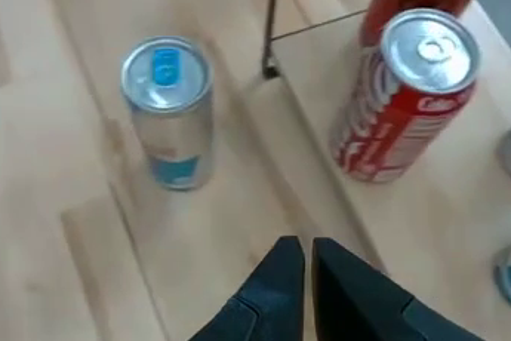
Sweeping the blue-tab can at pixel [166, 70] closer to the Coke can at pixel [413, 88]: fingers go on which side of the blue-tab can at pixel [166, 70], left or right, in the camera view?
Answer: left
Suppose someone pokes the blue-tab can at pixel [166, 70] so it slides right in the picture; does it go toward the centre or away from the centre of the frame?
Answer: toward the centre
